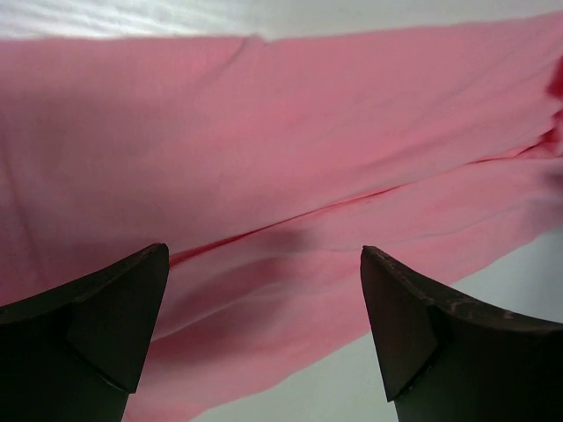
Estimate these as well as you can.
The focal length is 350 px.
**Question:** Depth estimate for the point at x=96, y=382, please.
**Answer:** It's about 3.6 in away.

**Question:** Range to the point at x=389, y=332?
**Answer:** 4.4 in.

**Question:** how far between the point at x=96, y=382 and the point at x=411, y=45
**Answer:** About 8.5 in apart.

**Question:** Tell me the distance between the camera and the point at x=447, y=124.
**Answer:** It's roughly 9.1 in from the lens.

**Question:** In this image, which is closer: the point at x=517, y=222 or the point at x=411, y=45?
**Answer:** The nearer one is the point at x=411, y=45.

